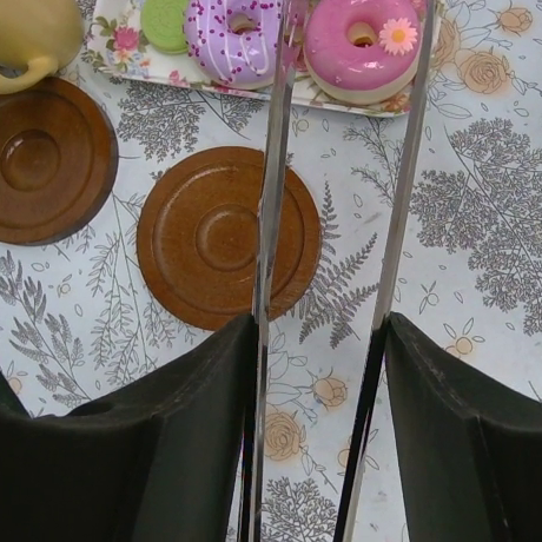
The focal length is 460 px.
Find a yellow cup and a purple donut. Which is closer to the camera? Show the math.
Yellow cup: pixel (5, 24), depth ≈ 24.1 cm
Purple donut: pixel (235, 12), depth ≈ 26.5 cm
Compare the depths: 24.1 < 26.5
Answer: yellow cup
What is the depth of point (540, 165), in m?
0.272
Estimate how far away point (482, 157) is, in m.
0.275
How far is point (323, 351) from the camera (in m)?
0.270
